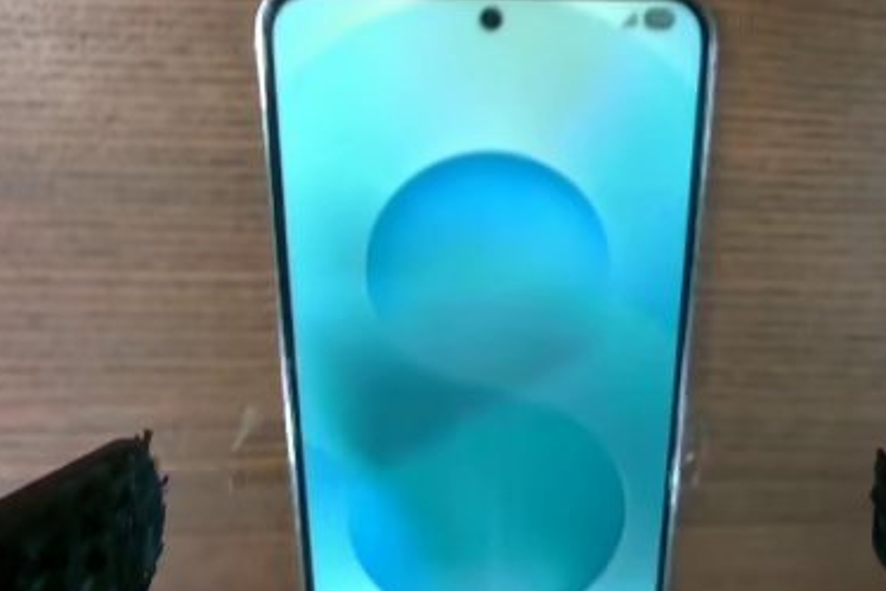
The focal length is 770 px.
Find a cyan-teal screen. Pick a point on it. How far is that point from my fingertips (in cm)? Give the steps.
Where the fingertips would meet: at (525, 488), depth ≈ 9.5 cm
Cyan-teal screen: at (483, 310), depth ≈ 13.0 cm
Forward = object depth - fingertip depth = 13.0 - 9.5 = 3.5 cm
Right of the fingertips ≈ -0.8 cm
Down from the fingertips ≈ -1.8 cm
Straight-line distance = √(forward² + right² + down²) = √(3.5² + (-0.8)² + (-1.8)²) = 4.0 cm
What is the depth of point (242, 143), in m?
0.13
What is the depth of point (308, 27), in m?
0.12
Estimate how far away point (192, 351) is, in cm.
13.6
